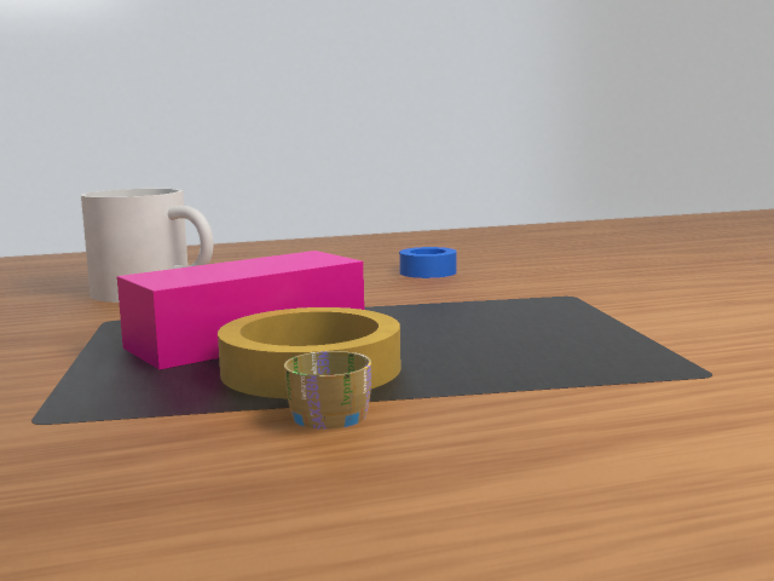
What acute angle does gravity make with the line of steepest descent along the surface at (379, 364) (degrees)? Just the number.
0
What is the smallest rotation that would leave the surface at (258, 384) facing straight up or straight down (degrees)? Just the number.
90
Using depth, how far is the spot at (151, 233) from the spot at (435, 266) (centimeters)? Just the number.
23
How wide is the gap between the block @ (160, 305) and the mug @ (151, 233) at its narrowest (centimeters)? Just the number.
10
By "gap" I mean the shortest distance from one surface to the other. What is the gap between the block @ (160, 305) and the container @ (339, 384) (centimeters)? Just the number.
10
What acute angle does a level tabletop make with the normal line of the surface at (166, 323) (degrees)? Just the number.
0
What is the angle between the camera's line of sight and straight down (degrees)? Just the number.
78
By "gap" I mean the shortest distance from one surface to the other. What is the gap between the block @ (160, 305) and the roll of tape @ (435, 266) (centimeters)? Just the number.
15
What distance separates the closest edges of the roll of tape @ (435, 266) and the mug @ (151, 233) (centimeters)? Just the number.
17
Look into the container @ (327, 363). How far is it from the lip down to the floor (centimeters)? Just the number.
2
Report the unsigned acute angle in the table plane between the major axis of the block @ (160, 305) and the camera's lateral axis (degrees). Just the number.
36
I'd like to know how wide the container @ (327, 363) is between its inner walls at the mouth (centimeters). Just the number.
4
